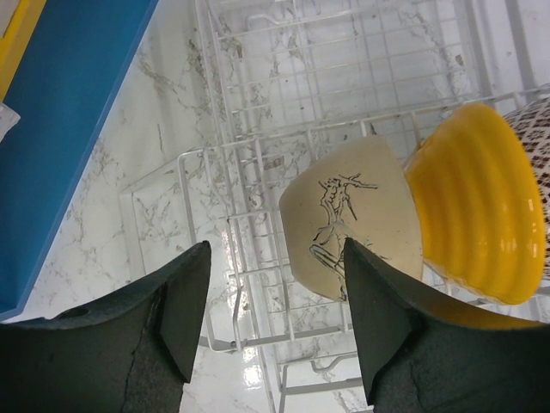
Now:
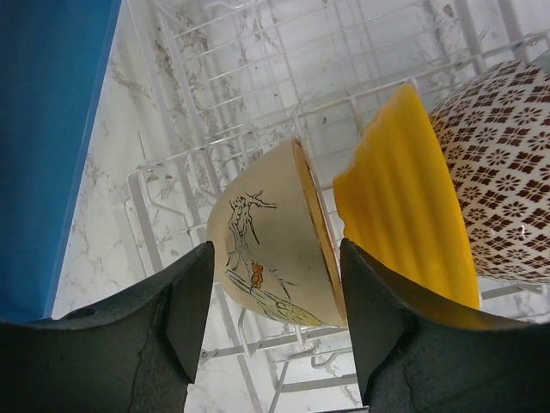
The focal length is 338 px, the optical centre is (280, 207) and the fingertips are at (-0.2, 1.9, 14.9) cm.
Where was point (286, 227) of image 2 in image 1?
[387, 205]
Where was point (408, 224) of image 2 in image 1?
[488, 213]
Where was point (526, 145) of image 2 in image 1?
out of view
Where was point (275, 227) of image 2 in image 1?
[375, 205]
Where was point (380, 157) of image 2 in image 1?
[460, 157]
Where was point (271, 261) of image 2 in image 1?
[368, 235]
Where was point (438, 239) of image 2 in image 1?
[516, 227]
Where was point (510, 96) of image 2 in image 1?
out of view
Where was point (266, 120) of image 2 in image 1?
[291, 129]
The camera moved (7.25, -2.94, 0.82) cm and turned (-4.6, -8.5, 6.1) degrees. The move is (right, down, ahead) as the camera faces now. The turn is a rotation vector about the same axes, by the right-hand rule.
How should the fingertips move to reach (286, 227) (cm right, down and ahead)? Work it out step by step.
Match in image 1: (387, 205)
Lens distortion: small
With the camera's turn undone = (387, 205) rotated by (4.6, 8.5, -6.1) degrees = (444, 162)
Parallax in x = 444 - 286 = 158 px
Pixels from centre = 444 - 280 = 164 px
Depth = (focal length × move right - pixels from centre × move ahead) / parallax = (338 × 7.25 - 164 × 0.82) / 158 = (2450.5 - 134.48) / 158 = 2316.02 / 158 = 14.7 cm
Right of the camera = (x - centre x) × depth / focal length = (286 - 280) × 14.7 / 338 = 0.3 cm
Down from the camera = (y - centre y) × depth / focal length = (227 - 207) × 14.7 / 338 = 0.9 cm
From the fingertips = (right, down, depth) - fingertips = (0.3, 0.9, 14.7) - (-0.2, 1.9, 14.9) = (0.5, -1.0, -0.2) cm
Between the fingers? maybe
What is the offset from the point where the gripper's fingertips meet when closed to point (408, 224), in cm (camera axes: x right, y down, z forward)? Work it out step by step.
Match in image 1: (488, 213)
Lens distortion: small
With the camera's turn undone = (488, 213) rotated by (4.6, 8.5, -6.1) degrees = (564, 157)
Parallax in x = 564 - 408 = 156 px
Pixels from centre = 564 - 280 = 284 px
Depth = (focal length × move right - pixels from centre × move ahead) / parallax = (338 × 7.25 - 284 × 0.82) / 156 = (2450.5 - 232.88) / 156 = 2217.62 / 156 = 14.2 cm
Right of the camera = (x - centre x) × depth / focal length = (408 - 280) × 14.2 / 338 = 5.4 cm
Down from the camera = (y - centre y) × depth / focal length = (224 - 207) × 14.2 / 338 = 0.7 cm
From the fingertips = (right, down, depth) - fingertips = (5.4, 0.7, 14.2) - (-0.2, 1.9, 14.9) = (5.6, -1.2, -0.7) cm
Between the fingers? no
